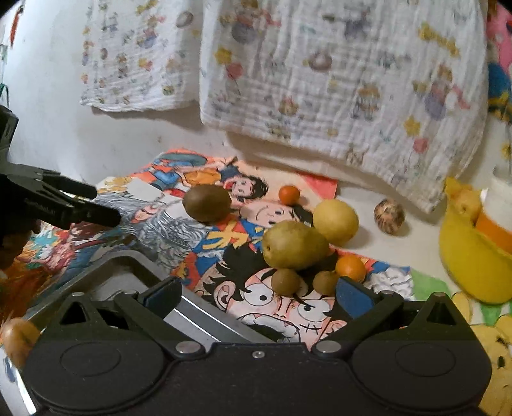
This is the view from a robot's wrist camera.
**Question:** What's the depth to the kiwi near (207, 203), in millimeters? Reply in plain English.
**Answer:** The estimated depth of the kiwi near (207, 203) from the camera is 299 mm.

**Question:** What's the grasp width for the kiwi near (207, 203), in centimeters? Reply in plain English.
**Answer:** Width-wise, the kiwi near (207, 203) comes in at 6.3 cm.

